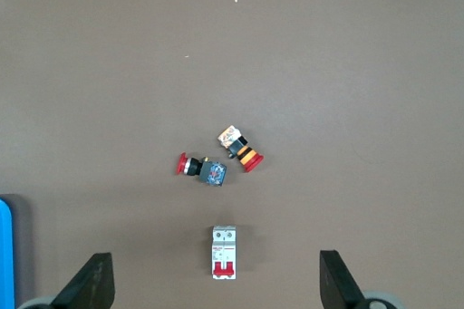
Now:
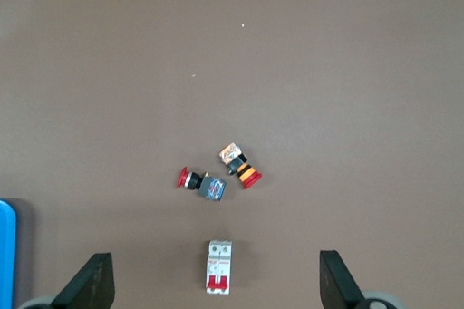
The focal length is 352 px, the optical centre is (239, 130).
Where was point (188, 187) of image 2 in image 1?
[187, 173]
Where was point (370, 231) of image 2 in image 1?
[375, 208]
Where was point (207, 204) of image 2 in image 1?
[208, 189]
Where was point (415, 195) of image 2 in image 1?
[420, 169]
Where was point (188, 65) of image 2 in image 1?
[181, 46]
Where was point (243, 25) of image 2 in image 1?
[236, 1]
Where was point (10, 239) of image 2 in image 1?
[7, 236]
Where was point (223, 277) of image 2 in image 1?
[229, 263]
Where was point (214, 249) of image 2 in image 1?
[218, 235]
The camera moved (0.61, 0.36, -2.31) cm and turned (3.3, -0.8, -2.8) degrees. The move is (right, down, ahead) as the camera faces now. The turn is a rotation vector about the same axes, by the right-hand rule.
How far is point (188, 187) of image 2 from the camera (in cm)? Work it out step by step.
Match in image 1: (187, 173)
Lens distortion: small
Without the rotation = (187, 173) rotated by (-3.3, 0.8, 2.8) degrees = (189, 191)
Disparity in y = 191 - 187 = 4 px, too small to triangulate
Depth: about 58.5 cm
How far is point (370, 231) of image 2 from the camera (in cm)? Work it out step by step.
Match in image 1: (375, 208)
Lens distortion: small
Without the rotation = (375, 208) rotated by (-3.3, 0.8, 2.8) degrees = (378, 237)
Disparity in x = 378 - 370 = 8 px, too small to triangulate
Depth: about 60.4 cm
